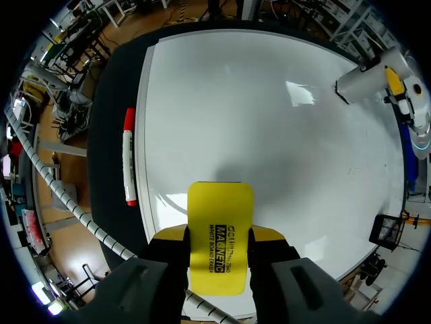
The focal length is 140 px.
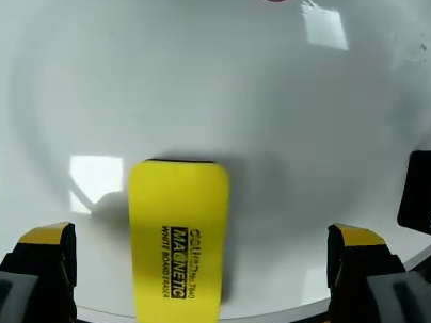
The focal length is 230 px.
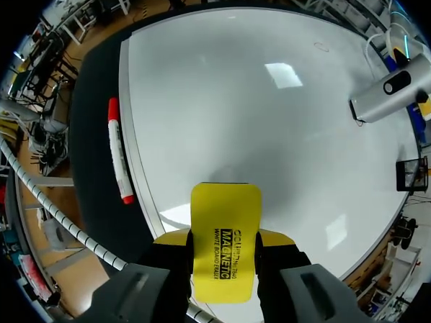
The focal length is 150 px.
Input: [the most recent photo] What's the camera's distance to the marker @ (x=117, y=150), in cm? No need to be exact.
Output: 16 cm
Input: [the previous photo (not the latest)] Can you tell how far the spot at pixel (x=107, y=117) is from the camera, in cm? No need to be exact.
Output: 13 cm
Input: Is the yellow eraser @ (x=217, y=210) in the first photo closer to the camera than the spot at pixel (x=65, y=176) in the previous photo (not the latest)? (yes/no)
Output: yes
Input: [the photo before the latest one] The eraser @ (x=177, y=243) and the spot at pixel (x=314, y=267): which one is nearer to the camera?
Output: the eraser @ (x=177, y=243)
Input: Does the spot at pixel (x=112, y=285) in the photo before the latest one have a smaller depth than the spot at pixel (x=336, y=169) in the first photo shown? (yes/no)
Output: yes
